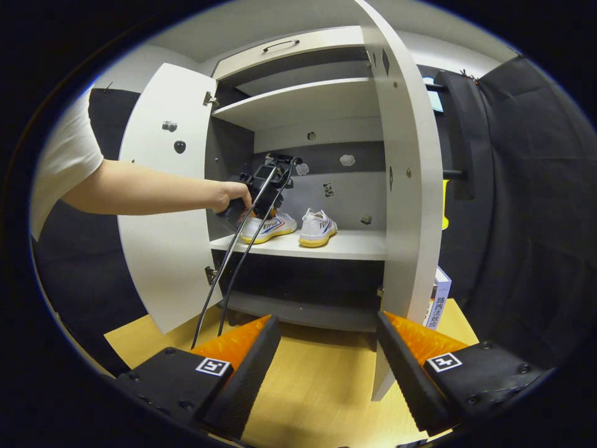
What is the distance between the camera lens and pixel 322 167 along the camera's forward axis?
0.655 m

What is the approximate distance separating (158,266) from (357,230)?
60.3cm

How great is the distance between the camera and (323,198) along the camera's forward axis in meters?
0.674

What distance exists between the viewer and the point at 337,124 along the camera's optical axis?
1.983 ft

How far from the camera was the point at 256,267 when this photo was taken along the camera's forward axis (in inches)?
30.35

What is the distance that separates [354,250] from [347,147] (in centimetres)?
42.0

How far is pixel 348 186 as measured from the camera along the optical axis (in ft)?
2.078

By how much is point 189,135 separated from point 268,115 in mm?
276

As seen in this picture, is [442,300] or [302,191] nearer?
[442,300]

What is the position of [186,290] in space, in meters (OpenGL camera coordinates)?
(-0.296, -0.188, -0.429)

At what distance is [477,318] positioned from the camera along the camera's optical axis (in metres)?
0.551

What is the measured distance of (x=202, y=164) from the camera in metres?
0.492

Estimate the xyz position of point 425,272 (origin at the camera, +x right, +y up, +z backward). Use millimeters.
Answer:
(78, -34, -101)

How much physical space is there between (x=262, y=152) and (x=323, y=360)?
0.814m

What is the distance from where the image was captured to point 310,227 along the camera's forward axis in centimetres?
41.1

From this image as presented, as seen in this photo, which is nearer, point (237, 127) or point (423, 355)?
point (423, 355)

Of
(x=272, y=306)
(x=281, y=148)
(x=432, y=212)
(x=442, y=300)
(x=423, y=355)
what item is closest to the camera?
(x=423, y=355)
